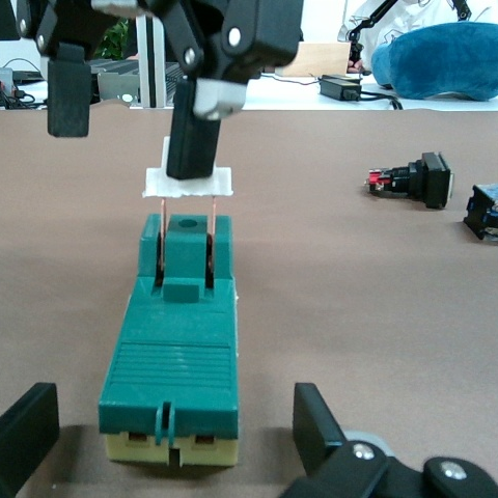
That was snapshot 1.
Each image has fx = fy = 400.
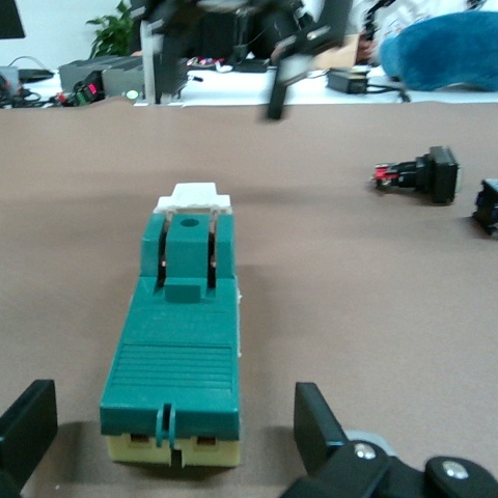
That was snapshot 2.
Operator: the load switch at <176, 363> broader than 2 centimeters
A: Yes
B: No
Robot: A
